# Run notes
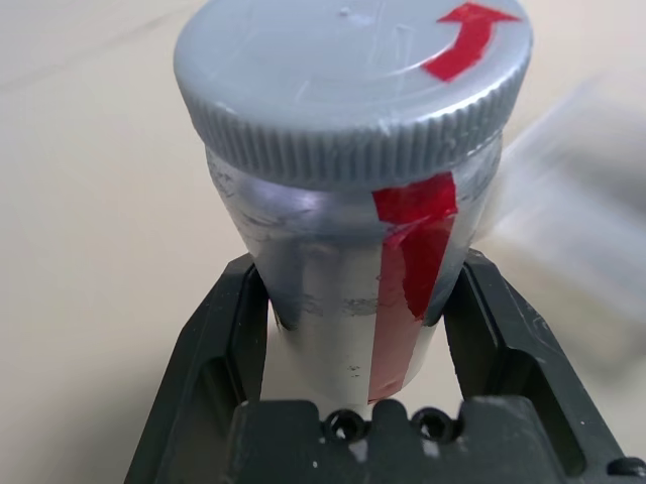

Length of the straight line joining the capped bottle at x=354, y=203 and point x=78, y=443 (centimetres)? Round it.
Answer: 16 cm
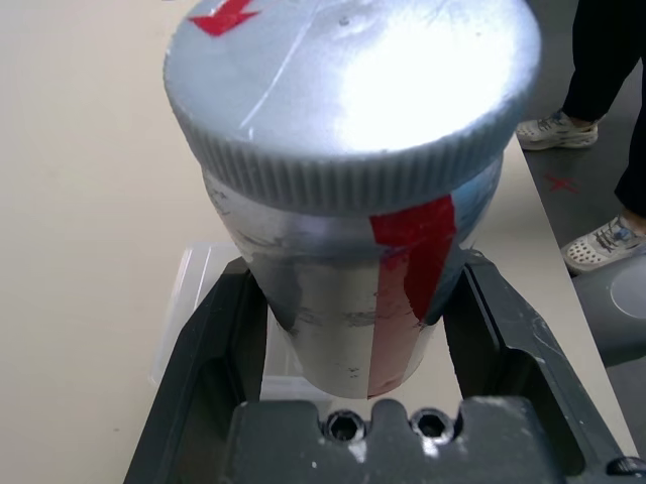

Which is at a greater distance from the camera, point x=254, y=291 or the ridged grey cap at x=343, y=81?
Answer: Point x=254, y=291
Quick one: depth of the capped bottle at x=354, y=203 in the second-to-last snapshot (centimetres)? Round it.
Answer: 6 cm
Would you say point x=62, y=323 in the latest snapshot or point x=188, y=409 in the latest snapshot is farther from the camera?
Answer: Point x=62, y=323 in the latest snapshot
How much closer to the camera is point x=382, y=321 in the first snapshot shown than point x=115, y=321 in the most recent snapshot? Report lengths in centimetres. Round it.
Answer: 19 cm
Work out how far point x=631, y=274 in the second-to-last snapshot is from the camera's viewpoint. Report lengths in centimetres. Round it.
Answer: 19 cm
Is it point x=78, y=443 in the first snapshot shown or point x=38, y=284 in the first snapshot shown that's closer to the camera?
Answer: Point x=78, y=443 in the first snapshot shown
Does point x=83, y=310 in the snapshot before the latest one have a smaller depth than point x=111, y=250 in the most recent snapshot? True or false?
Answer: True
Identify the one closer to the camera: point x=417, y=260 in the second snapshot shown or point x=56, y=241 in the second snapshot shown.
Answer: Point x=417, y=260 in the second snapshot shown
